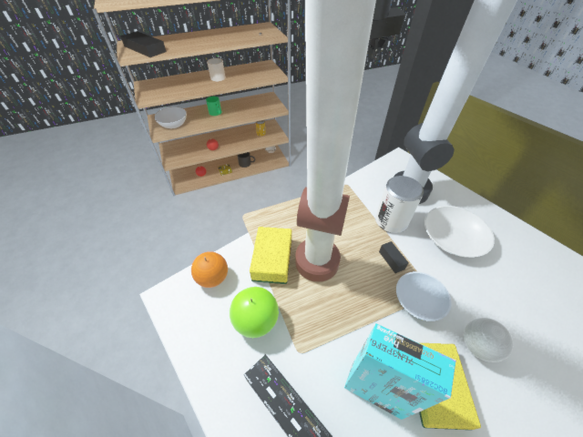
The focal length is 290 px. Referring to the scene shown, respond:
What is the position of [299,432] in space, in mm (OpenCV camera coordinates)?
(10, 285, 387)

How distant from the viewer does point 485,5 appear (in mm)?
429

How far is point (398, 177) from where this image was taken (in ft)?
1.991

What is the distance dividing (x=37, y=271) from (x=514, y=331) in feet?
6.754

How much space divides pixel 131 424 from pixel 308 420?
0.507 metres

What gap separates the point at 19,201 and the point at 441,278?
248.9 cm

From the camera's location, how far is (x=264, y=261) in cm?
55.6

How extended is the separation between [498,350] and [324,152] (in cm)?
40.2

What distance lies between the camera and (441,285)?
1.780ft

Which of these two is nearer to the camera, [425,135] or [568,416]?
[568,416]

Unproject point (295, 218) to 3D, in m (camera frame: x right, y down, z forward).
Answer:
(0.010, -0.001, 0.680)

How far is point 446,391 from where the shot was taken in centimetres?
29.8

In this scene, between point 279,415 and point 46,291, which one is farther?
point 46,291

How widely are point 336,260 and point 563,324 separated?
1.358 feet

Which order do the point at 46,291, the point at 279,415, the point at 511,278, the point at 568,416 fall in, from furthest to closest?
the point at 46,291 → the point at 511,278 → the point at 568,416 → the point at 279,415

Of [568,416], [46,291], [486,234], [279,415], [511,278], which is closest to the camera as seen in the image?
[279,415]

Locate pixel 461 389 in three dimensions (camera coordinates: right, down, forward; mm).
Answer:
(250, 252, 429)

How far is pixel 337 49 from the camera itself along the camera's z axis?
0.734 ft

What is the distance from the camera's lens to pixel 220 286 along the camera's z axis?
56.8 centimetres

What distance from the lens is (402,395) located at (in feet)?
1.169

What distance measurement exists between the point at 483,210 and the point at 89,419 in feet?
3.000

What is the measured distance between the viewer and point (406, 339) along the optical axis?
33.2 centimetres
